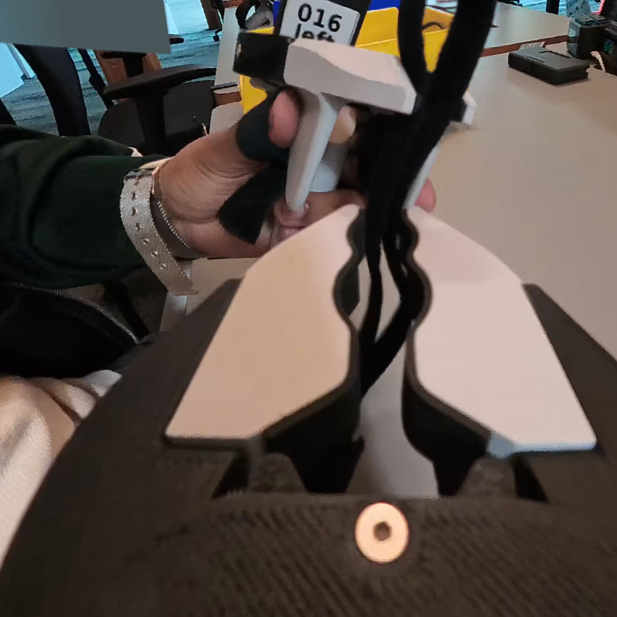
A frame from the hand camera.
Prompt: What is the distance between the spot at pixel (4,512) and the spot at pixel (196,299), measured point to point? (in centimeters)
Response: about 15.0 cm

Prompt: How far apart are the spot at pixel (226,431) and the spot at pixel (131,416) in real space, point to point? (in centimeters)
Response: about 1.5 cm

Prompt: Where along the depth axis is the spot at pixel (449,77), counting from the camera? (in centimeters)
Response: about 10.0 cm

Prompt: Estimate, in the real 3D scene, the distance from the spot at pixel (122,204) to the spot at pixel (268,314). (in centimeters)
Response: about 19.4 cm

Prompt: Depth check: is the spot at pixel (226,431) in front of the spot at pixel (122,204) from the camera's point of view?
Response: yes

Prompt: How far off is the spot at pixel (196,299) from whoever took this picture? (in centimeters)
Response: about 34.4 cm

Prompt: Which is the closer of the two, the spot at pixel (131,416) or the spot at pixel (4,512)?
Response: the spot at pixel (131,416)

